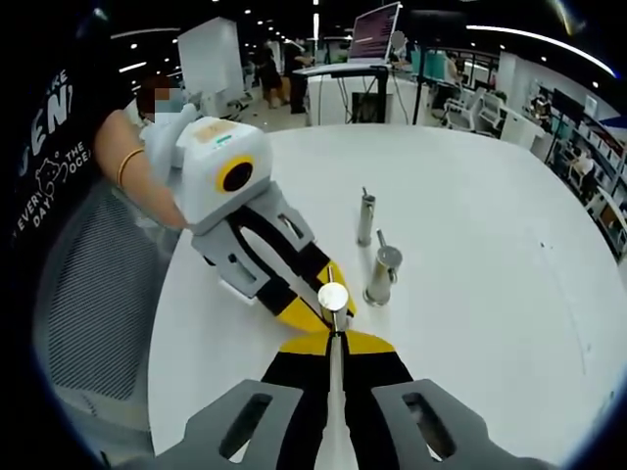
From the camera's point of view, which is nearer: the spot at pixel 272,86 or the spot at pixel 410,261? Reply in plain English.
The spot at pixel 410,261, it seems.
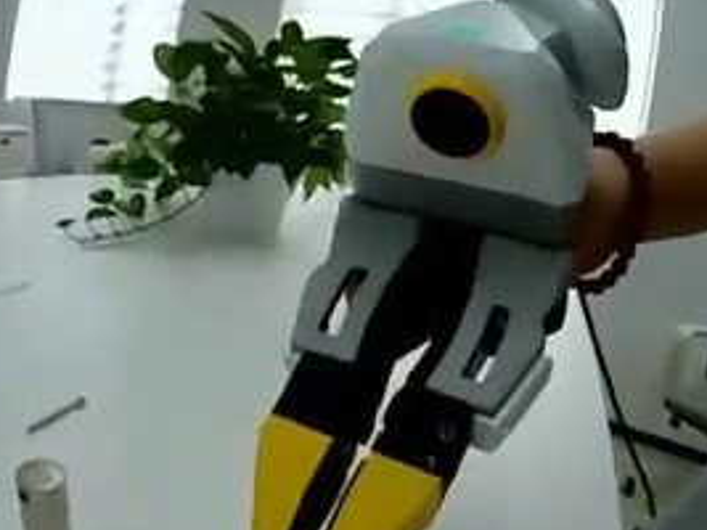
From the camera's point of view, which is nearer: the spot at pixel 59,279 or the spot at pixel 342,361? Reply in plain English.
The spot at pixel 342,361, it seems.
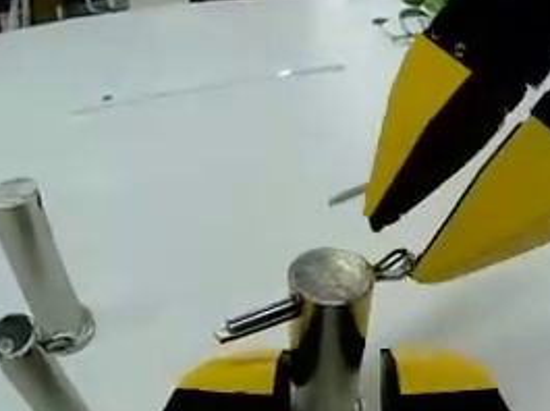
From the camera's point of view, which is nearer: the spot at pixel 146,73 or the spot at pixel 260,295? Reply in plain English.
The spot at pixel 260,295, it seems.
